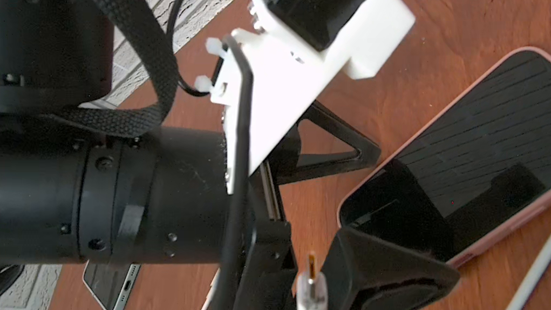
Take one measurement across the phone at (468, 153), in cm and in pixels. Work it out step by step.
Physical span ≈ 7.9 cm
Endpoints: (436, 116), (527, 220)
Span in the image = √((527 − 436)² + (220 − 116)²) = 138 px
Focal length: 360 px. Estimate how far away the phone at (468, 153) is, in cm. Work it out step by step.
Distance from the camera = focal length × physical span / span in the image = 360 × 7.9 / 138 = 20.6 cm
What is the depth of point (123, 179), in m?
0.14
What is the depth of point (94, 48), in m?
0.13
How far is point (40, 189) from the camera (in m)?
0.13
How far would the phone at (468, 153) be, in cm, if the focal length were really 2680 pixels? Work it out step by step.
Distance from the camera = focal length × physical span / span in the image = 2680 × 7.9 / 138 = 153.4 cm
